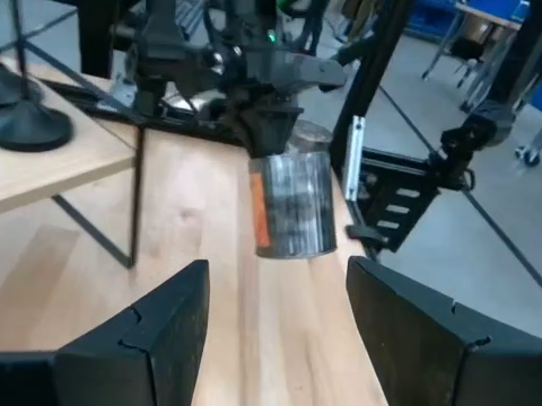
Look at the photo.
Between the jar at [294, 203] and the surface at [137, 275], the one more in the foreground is the jar at [294, 203].
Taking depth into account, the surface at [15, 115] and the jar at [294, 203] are 0.24 meters apart.
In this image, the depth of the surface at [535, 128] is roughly 3.95 meters.
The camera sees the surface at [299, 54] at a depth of 0.30 meters.
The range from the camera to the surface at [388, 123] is 3.47 meters.
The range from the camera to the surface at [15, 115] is 0.28 meters.
